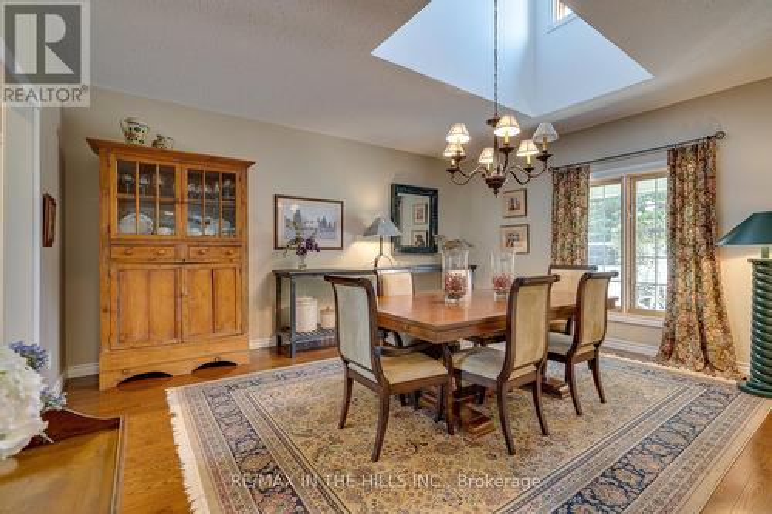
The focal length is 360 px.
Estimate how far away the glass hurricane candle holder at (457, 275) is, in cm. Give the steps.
Edges: (455, 248), (455, 302)
Physical size ≈ 38.9 cm
Apparent size = 302 − 248 = 54 px
Distance = focal length × physical size ÷ apparent size = 360 × 38.9 ÷ 54 = 259.3 cm
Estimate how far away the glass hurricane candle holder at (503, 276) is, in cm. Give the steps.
Edges: (503, 248), (503, 297)
Physical size ≈ 38.5 cm
Apparent size = 297 − 248 = 49 px
Distance = focal length × physical size ÷ apparent size = 360 × 38.5 ÷ 49 = 282.9 cm
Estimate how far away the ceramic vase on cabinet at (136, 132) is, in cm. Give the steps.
Edges: (121, 130), (149, 130)
Physical size ≈ 23.9 cm
Apparent size = 149 − 121 = 28 px
Distance = focal length × physical size ÷ apparent size = 360 × 23.9 ÷ 28 = 307.3 cm
